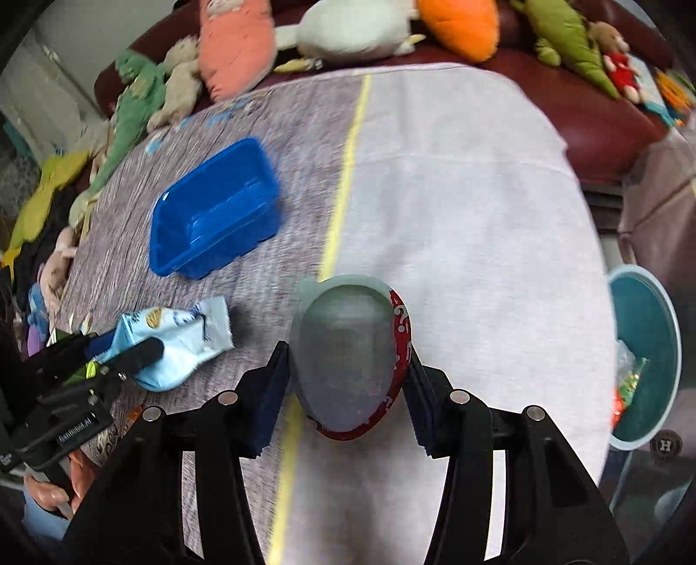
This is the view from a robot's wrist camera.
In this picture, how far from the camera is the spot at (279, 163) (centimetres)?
about 29.0 centimetres
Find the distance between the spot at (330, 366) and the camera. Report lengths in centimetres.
about 10.7 centimetres
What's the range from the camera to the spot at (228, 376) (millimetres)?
about 200 millimetres
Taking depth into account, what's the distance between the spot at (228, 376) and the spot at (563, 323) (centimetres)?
about 27.4 centimetres
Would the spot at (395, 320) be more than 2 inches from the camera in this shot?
yes
